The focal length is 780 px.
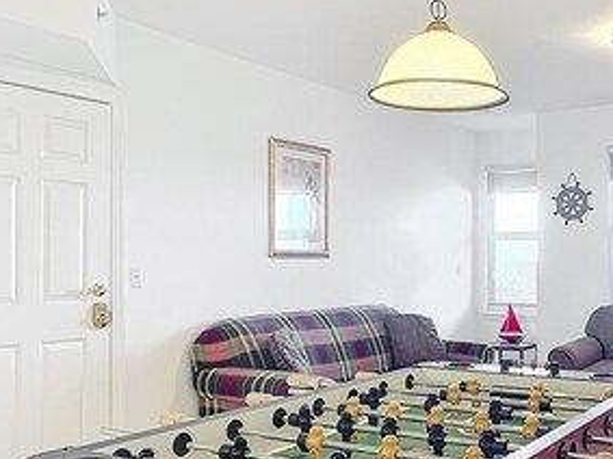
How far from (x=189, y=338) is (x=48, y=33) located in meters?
1.82

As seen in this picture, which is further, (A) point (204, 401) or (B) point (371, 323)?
(B) point (371, 323)

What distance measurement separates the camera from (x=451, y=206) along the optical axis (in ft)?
22.6

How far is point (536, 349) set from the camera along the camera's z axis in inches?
240

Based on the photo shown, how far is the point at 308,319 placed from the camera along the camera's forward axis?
4.87 metres

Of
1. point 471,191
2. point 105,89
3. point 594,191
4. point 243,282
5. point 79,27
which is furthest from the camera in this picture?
point 471,191

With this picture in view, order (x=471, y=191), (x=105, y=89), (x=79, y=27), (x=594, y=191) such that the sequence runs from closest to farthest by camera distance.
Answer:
1. (x=79, y=27)
2. (x=105, y=89)
3. (x=594, y=191)
4. (x=471, y=191)

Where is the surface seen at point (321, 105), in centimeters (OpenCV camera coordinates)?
(12, -85, 548)

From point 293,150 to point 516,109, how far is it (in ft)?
6.59

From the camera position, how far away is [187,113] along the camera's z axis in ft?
14.8

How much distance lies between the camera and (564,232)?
612 cm

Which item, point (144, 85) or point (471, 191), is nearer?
point (144, 85)

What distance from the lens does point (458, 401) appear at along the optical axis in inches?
83.9

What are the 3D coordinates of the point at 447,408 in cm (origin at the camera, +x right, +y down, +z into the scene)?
(38, 48, 207)

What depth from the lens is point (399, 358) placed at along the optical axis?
17.1 ft

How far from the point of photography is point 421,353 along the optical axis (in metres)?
5.26

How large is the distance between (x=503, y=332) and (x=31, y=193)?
3.33 m

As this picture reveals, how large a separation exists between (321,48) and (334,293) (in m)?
1.75

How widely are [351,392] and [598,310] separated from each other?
397 cm

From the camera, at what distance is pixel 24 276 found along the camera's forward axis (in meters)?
3.73

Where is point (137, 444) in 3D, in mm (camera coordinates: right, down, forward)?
(-327, 430, 1630)

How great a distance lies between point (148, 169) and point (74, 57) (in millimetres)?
800

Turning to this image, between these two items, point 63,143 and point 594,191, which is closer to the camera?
point 63,143
